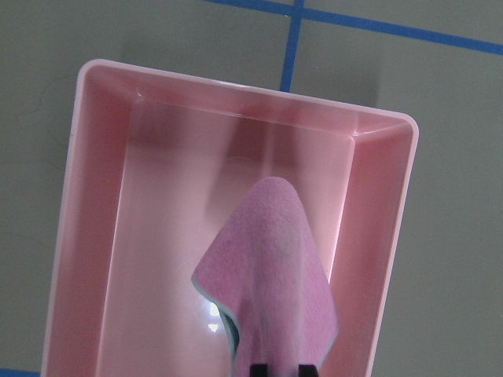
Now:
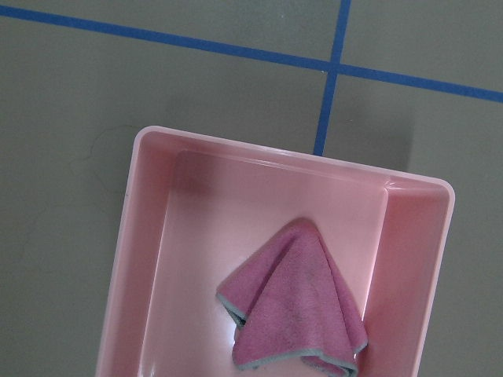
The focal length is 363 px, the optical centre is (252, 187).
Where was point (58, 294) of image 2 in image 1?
[11, 257]
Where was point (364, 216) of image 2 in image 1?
[331, 167]
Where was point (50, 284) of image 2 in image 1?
[2, 247]
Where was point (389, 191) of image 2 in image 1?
[356, 139]
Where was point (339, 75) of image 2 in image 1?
[303, 20]
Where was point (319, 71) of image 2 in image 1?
[282, 15]
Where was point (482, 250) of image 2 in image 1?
[448, 199]
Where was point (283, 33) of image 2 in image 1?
out of view
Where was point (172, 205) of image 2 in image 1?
[131, 159]
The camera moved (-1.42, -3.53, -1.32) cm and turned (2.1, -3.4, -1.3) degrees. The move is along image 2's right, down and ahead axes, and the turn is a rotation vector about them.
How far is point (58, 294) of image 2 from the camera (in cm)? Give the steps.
Same point in image 1: (11, 257)
Lens distortion: small
Without the rotation = (11, 257) rotated by (-2.1, 3.4, 1.3) degrees = (38, 263)
Disparity in y = 263 - 294 = -31 px
Pixels from centre = 263 - 187 = 76 px
Depth = (focal length * move down - pixels from centre * move ahead) / disparity = (363 * (-3.53) - 76 * (-1.32)) / (-31) = (-1281.39 - (-100.32)) / (-31) = -1181.07 / (-31) = 38.1 cm
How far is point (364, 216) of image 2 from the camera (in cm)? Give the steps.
Same point in image 1: (331, 167)
Lens distortion: small
Without the rotation = (331, 167) rotated by (-2.1, 3.4, 1.3) degrees = (354, 182)
Disparity in y = 182 - 216 = -34 px
Pixels from centre = 182 - 187 = -5 px
Depth = (focal length * move down - pixels from centre * move ahead) / disparity = (363 * (-3.53) - (-5) * (-1.32)) / (-34) = (-1281.39 - 6.6) / (-34) = -1287.99 / (-34) = 37.9 cm
